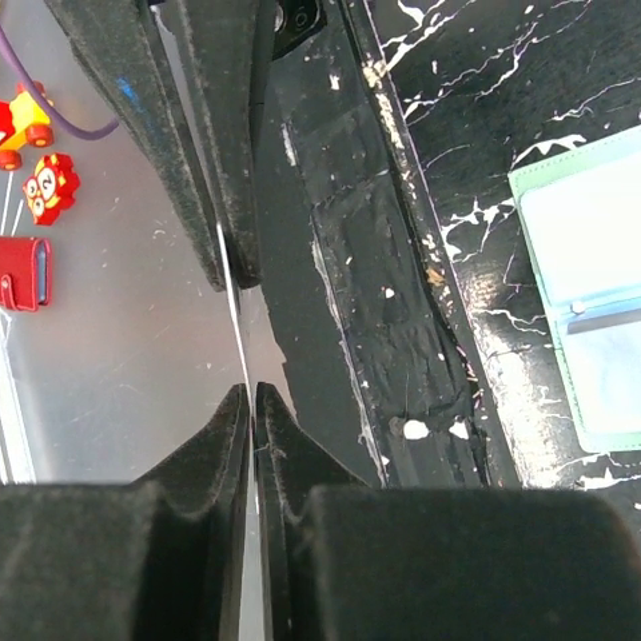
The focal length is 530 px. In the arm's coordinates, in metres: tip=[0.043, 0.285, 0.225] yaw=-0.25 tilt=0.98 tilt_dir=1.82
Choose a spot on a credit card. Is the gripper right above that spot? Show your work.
Credit card: at (229, 273)
Spot straight below the gripper: (458, 345)
Gap right in the picture ≈ 0.014 m (measured in the arm's xy plane; from this camera angle, the point appears left of the landing spot)
Gap up in the picture ≈ 0.033 m
Picture right, in the arm's axes = (cos(yaw), sin(yaw)) = (cos(-0.25), sin(-0.25)) = (0.969, -0.247)
Picture up, in the arm's axes = (-sin(yaw), cos(yaw)) = (0.247, 0.969)
Move = gap right × picture right + gap up × picture up = 0.014 × (0.969, -0.247) + 0.033 × (0.247, 0.969) = (0.022, 0.029) m
New position = tip + move = (0.043, 0.285) + (0.022, 0.029) = (0.065, 0.314) m
Length of the move = √(0.022² + 0.029²) = 0.036 m
Lined up (within 0.02 m)? 0.036 ≥ 0.02, so no
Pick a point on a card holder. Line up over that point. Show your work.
Card holder: at (620, 321)
Spot straight below the gripper: (458, 345)
Gap right in the picture ≈ 0.082 m
Gap up in the picture ≈ 0.017 m
Picture right, in the arm's axes = (cos(yaw), sin(yaw)) = (cos(-0.25), sin(-0.25)) = (0.969, -0.247)
Picture up, in the arm's axes = (-sin(yaw), cos(yaw)) = (0.247, 0.969)
Move = gap right × picture right + gap up × picture up = 0.082 × (0.969, -0.247) + 0.017 × (0.247, 0.969) = (0.084, -0.004) m
New position = tip + move = (0.043, 0.285) + (0.084, -0.004) = (0.127, 0.281) m
Length of the move = √(0.084² + (-0.004)²) = 0.084 m
Lined up before moving (within 0.02 m)? 0.084 ≥ 0.02, so no
